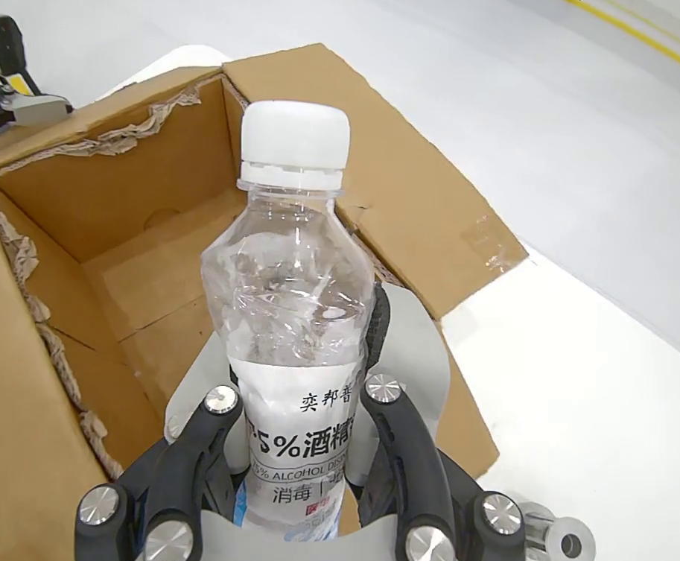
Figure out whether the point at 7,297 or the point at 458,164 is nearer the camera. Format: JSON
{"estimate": "point at 7,297"}
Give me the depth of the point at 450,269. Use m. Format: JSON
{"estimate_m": 0.28}
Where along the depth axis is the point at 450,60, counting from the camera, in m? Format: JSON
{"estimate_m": 1.68}
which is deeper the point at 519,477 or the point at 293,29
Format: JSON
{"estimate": "point at 293,29"}
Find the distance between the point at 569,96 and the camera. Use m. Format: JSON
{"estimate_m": 1.68}
